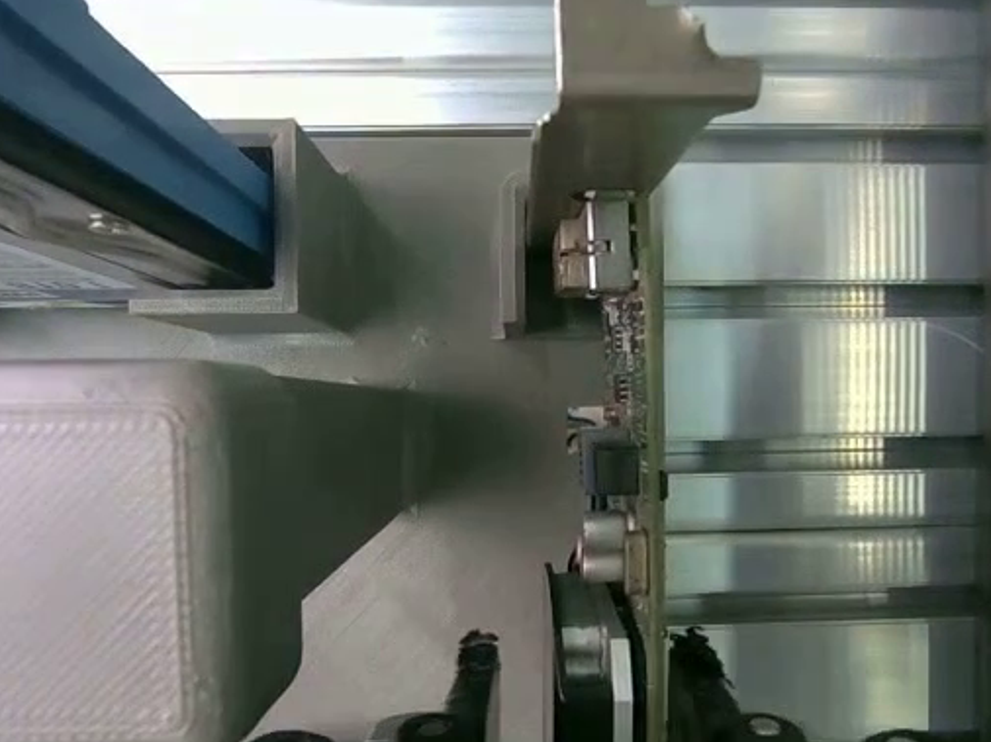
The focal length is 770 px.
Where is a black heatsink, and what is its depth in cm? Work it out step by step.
Position in the image: (594, 735)
Opposite edges: (552, 724), (634, 724)
Apparent span = 634 - 552 = 82 px
Real span: about 1.2 cm
Distance from the camera = focal length * real span / apparent span = 770 * 1.2 / 82 = 11.3 cm
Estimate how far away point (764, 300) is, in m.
0.198
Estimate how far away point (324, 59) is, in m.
0.193
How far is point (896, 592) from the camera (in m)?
0.201
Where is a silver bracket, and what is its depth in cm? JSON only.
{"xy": [627, 73], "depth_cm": 7.0}
